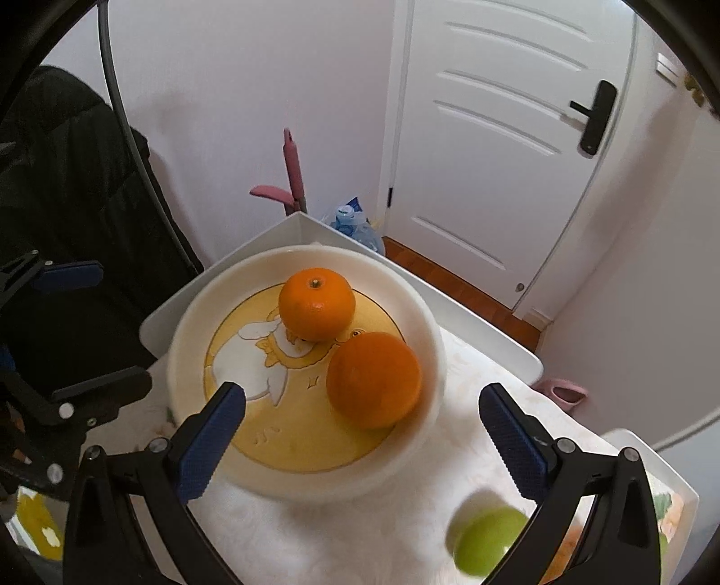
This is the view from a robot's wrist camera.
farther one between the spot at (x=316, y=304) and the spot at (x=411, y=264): The spot at (x=411, y=264)
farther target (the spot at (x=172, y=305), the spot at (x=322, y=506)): The spot at (x=172, y=305)
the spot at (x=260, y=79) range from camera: 0.48 m
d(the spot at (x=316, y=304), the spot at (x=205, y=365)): 0.10 m
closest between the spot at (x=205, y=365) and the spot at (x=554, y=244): The spot at (x=205, y=365)
